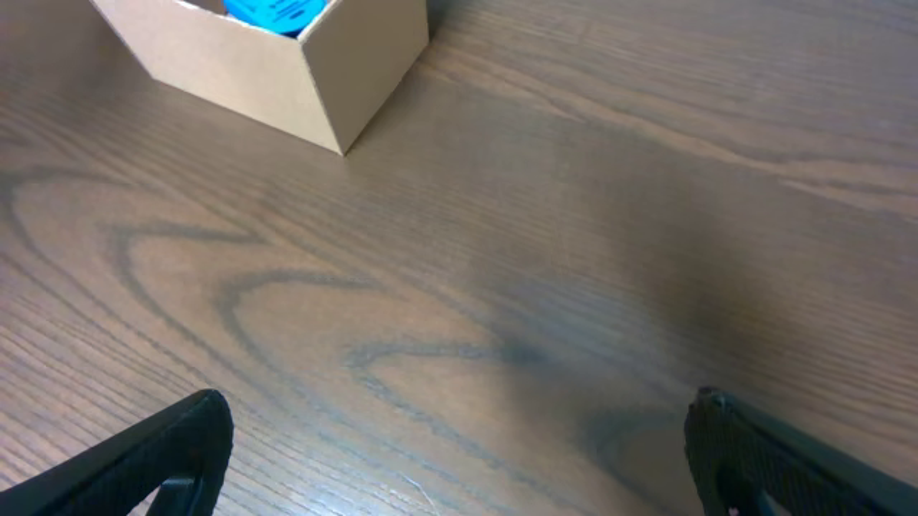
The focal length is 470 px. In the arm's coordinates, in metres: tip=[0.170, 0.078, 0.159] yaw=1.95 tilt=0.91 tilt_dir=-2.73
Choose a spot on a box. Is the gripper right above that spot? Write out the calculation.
Box: at (310, 83)
Spot straight below the gripper: (468, 471)
Error right in the image ≈ -0.091 m
Error up in the image ≈ 0.205 m
Image right, in the arm's axes = (cos(yaw), sin(yaw)) = (cos(1.95), sin(1.95)) = (-0.370, 0.929)
Image up, in the arm's axes = (-sin(yaw), cos(yaw)) = (-0.929, -0.370)
Move = error right * image right + error up * image up = -0.091 * (-0.370, 0.929) + 0.205 * (-0.929, -0.370) = (-0.157, -0.160) m
Target = tip + move = (0.170, 0.078) + (-0.157, -0.160) = (0.013, -0.082) m
Distance to move = sqrt((-0.157)^2 + (-0.160)^2) = 0.224 m
Lined up (within 0.02 m)? 0.224 >= 0.02, so no
